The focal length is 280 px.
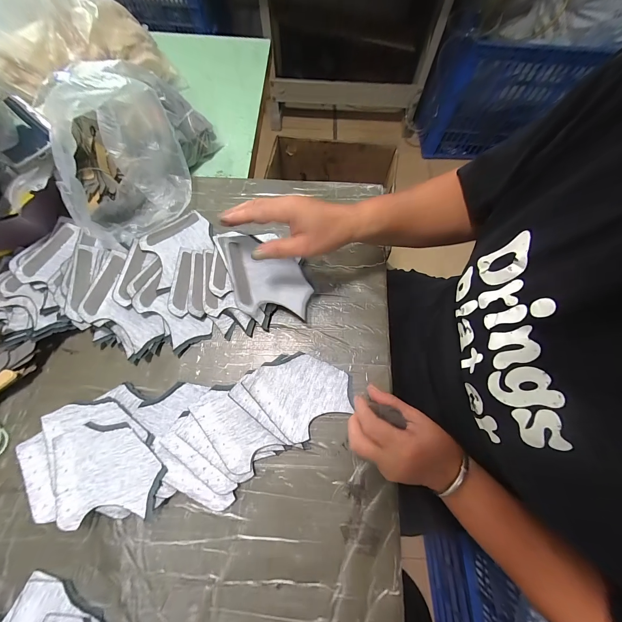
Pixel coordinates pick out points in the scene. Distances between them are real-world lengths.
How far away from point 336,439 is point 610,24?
5.551 ft

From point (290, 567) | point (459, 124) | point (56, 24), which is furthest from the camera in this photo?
point (459, 124)

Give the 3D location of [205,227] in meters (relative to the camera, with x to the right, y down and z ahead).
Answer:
(-0.164, -0.130, 0.432)

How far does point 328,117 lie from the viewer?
1699mm

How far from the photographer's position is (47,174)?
371 millimetres

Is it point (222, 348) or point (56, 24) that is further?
point (56, 24)

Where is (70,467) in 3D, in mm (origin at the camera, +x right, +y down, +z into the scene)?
(-276, 179, 318)

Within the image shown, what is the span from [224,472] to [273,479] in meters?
0.057

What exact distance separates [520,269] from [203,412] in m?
0.365

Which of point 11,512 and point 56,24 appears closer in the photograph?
point 11,512

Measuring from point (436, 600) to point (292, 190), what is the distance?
124.2cm

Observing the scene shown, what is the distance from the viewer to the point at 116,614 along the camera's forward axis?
0.944 ft

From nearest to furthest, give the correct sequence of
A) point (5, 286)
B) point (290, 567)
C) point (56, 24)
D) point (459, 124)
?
point (290, 567)
point (5, 286)
point (56, 24)
point (459, 124)

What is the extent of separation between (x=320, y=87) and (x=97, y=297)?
5.351 feet

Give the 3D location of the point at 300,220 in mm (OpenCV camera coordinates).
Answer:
(-12, -98, 301)

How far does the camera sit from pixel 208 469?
1.057 ft

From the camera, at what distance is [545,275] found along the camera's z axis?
22.0 centimetres

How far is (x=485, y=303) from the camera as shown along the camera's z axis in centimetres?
26.7

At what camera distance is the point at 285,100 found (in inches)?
60.48

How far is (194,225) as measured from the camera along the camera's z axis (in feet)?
1.423

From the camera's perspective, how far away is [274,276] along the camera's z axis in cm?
37.6

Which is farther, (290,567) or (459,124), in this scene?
(459,124)

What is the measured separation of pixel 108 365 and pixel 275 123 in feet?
5.720
